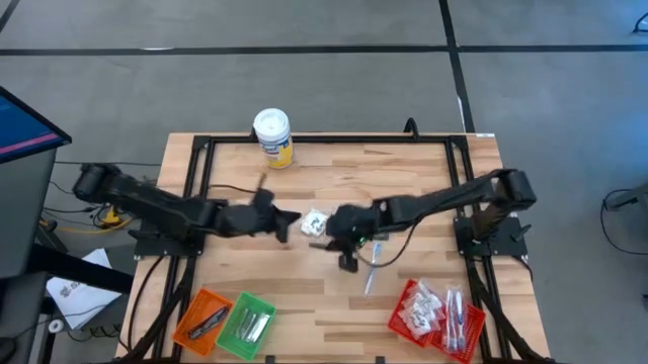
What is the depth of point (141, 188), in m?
0.695
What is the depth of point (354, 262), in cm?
79.0
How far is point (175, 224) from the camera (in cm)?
88.2
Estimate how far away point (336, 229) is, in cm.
78.1
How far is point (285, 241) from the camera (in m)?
0.766
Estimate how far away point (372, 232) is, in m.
0.770
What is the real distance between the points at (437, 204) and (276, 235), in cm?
37.2
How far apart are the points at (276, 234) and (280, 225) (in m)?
0.030
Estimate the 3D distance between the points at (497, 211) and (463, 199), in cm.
16.4
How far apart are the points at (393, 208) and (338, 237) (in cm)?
14.5
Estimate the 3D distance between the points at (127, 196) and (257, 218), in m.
0.284
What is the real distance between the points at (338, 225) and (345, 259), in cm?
8.1
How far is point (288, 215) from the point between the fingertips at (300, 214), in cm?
5.0
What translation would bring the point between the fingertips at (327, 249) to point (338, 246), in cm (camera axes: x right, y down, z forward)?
2.8, -2.2, -6.7
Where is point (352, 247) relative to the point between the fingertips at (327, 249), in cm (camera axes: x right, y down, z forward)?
6.5, -1.8, -6.1
